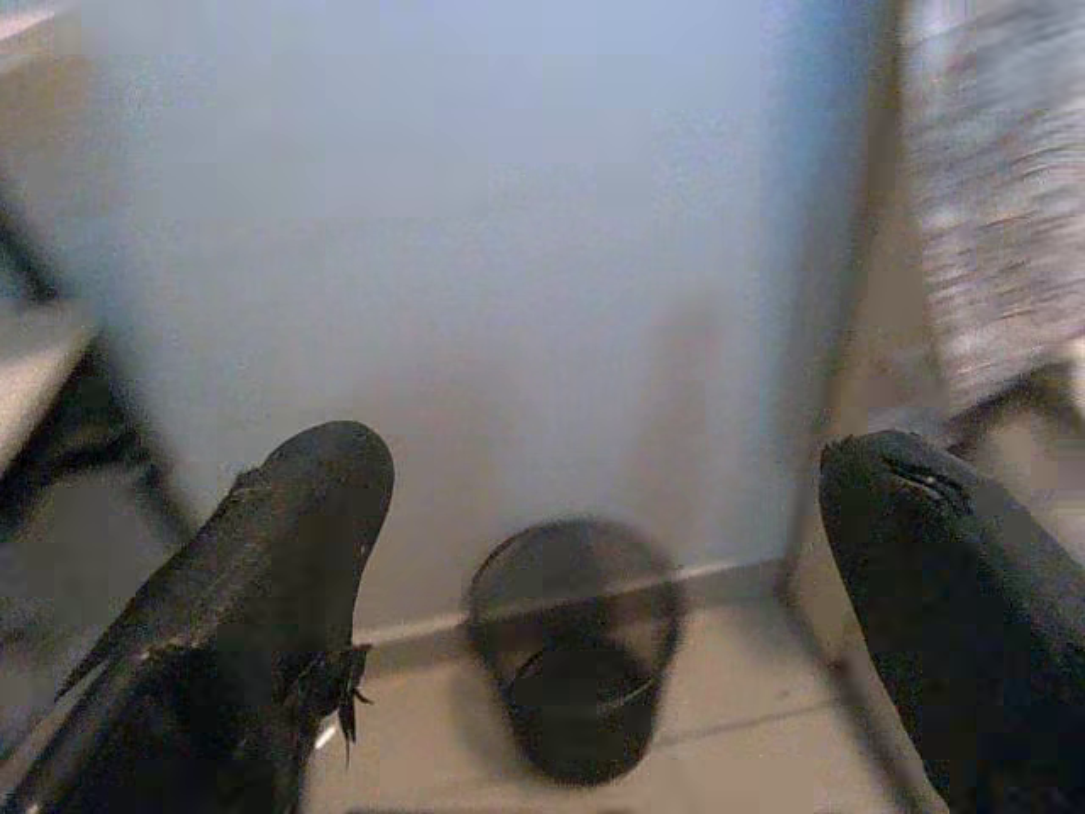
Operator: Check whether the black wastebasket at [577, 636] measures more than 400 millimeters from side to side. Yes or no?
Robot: No.
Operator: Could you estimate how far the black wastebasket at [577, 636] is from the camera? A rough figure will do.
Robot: 95 centimeters.
